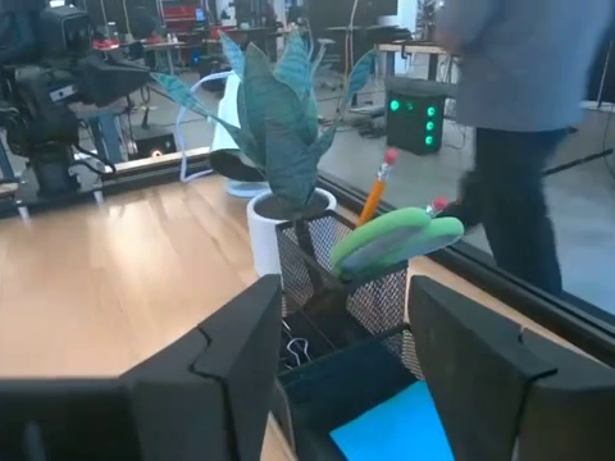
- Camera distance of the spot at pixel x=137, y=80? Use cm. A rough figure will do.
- 53 cm
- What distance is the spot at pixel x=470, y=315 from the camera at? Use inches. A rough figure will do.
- 3 in
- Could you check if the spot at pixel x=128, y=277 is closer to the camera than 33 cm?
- no
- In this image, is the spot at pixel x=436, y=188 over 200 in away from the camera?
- no
